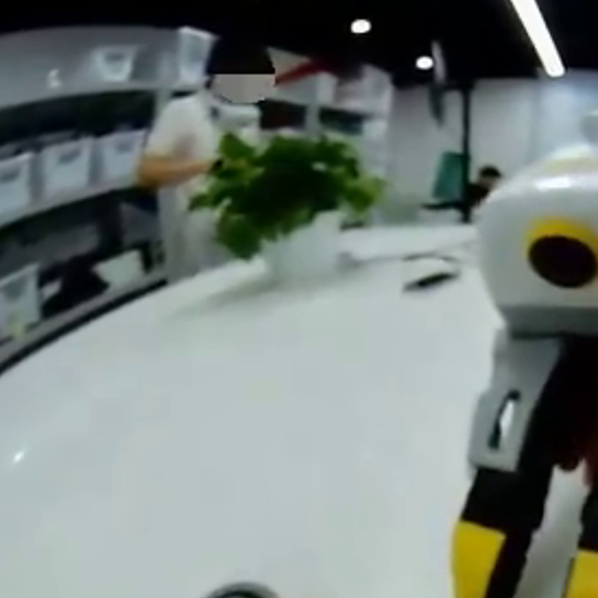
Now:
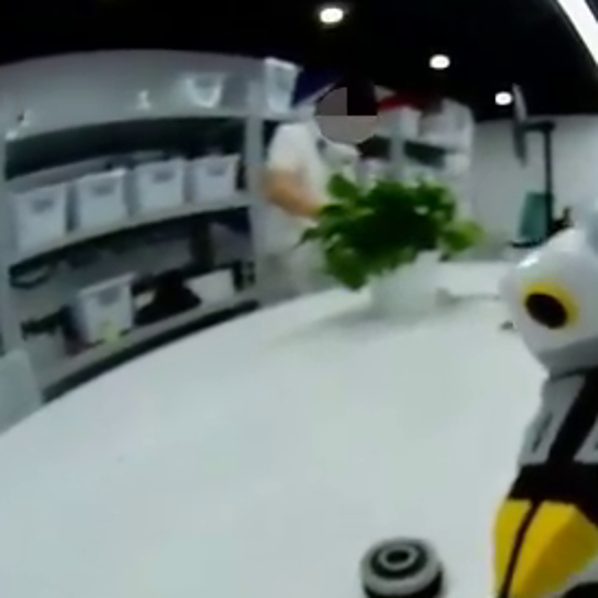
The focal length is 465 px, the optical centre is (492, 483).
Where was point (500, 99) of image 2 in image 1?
[421, 63]
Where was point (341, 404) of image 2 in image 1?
[212, 390]
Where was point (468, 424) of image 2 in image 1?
[351, 404]
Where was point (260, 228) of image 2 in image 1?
[168, 205]
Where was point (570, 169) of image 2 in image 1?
[490, 131]
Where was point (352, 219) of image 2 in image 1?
[244, 181]
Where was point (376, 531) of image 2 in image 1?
[224, 563]
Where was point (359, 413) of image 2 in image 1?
[228, 399]
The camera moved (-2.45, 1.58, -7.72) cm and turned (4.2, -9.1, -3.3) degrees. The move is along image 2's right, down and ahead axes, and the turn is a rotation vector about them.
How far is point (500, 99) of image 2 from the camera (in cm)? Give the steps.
In image 1: (421, 63)
Lens distortion: too large to triangulate
Depth by eye ≈ 383.8 cm
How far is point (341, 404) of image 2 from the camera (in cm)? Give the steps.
In image 1: (212, 390)
Lens distortion: too large to triangulate
Depth by eye ≈ 46.8 cm
